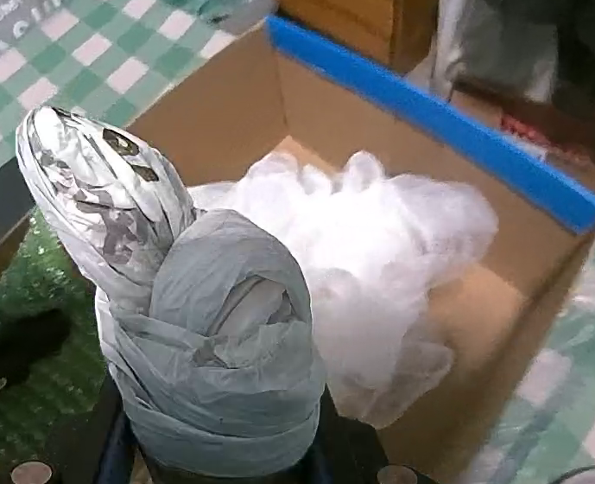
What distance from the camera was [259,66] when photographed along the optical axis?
0.320 m

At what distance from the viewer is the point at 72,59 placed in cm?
46.0

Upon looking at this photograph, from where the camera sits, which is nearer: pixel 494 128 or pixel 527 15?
pixel 527 15

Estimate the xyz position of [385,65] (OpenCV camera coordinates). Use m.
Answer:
(0.154, -0.294, 0.855)

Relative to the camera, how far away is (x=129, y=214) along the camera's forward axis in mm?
91

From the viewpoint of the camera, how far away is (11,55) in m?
0.459

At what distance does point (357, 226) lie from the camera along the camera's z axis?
0.214 metres

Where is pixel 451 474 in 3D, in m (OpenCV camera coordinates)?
(0.058, 0.083, 0.174)

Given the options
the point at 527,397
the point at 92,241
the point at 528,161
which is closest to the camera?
the point at 92,241

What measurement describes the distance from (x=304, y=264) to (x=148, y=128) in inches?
5.17

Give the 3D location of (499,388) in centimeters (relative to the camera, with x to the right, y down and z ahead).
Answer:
(8.9, 6.2, 21.4)

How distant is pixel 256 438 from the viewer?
0.090 m

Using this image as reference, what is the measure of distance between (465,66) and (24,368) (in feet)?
2.301

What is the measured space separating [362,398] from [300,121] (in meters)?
0.210

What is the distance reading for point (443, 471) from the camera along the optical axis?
19.0 centimetres

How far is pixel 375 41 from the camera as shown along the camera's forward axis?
0.830m

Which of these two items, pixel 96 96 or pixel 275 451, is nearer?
pixel 275 451

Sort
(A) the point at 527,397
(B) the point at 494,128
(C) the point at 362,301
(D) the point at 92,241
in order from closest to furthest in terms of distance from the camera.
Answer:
(D) the point at 92,241
(C) the point at 362,301
(A) the point at 527,397
(B) the point at 494,128

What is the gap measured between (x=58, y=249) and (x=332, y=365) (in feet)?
0.369

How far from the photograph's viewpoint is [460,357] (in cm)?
30.2

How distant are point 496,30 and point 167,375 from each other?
708 mm

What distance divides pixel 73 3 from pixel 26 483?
21.47 inches

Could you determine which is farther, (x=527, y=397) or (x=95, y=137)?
(x=527, y=397)
